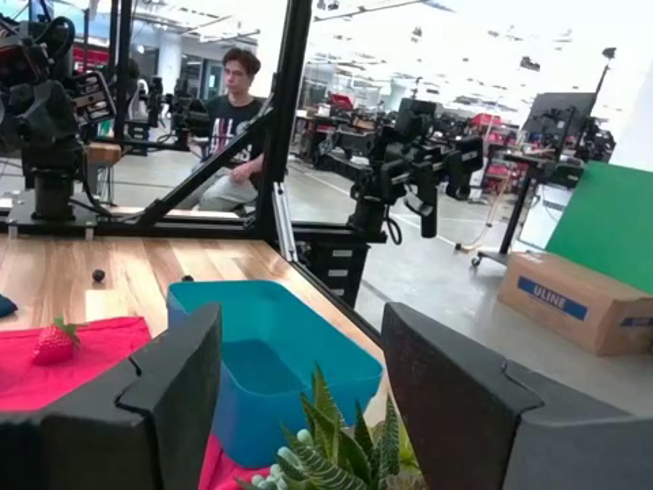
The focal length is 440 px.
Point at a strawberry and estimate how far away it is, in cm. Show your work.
Location: (57, 338)
Endpoints: (51, 362), (63, 321)
Size in pixels = √((63 − 51)² + (362 − 321)²) = 43 px
Physical size ≈ 3.8 cm
Distance = focal length × physical size ÷ size in pixels = 440 × 3.8 ÷ 43 = 38.9 cm
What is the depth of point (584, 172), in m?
3.195
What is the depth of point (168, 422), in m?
0.065
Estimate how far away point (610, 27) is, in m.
3.346
